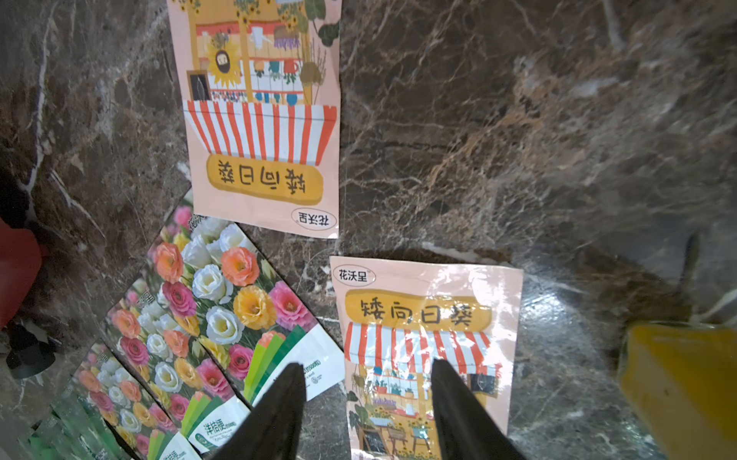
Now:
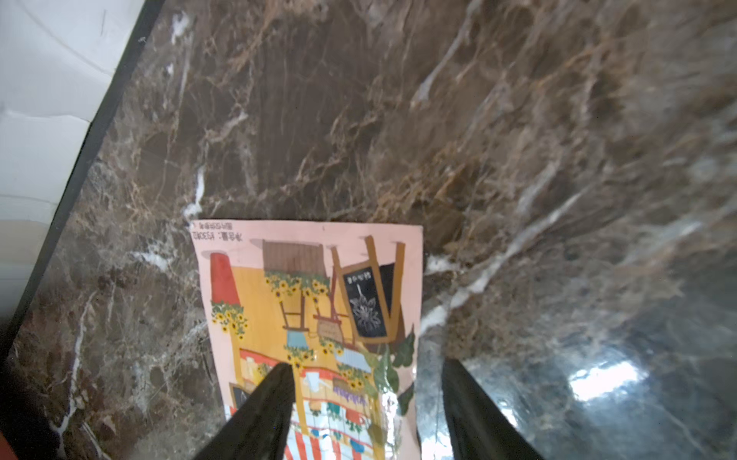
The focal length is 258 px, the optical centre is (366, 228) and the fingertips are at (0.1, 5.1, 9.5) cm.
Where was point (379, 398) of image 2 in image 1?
[309, 31]
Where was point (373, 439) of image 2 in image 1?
[305, 80]
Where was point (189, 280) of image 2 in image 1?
out of view
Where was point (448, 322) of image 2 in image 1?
out of view
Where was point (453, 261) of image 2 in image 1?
out of view
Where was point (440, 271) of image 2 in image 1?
out of view
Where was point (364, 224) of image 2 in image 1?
out of view
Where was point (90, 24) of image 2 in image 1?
out of view
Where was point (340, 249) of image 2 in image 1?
out of view
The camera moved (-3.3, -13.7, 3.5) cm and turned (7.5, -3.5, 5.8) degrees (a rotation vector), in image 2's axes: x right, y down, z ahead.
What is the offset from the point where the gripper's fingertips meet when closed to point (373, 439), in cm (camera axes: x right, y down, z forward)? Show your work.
Match in image 1: (305, 80)
Lens distortion: small, but non-square pixels can throw off triangulation
Estimated depth ≈ 11.7 cm
Right of the camera ≈ 0.3 cm
Down from the camera ≈ 8.9 cm
Offset = (right, down, depth) - fingertips = (0.3, 8.9, 11.7) - (0.1, 5.1, 9.5) = (0.2, 3.8, 2.2) cm
Would the fingertips close on that exact spot? no
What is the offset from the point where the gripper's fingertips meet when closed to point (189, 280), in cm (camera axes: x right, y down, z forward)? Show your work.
Match in image 1: out of view, so can't triangulate
Estimated depth ≈ 13.9 cm
Right of the camera ≈ -9.6 cm
Down from the camera ≈ 2.6 cm
Offset = (right, down, depth) - fingertips = (-9.6, 2.6, 13.9) - (0.1, 5.1, 9.5) = (-9.7, -2.5, 4.4) cm
Would the fingertips close on that exact spot? no
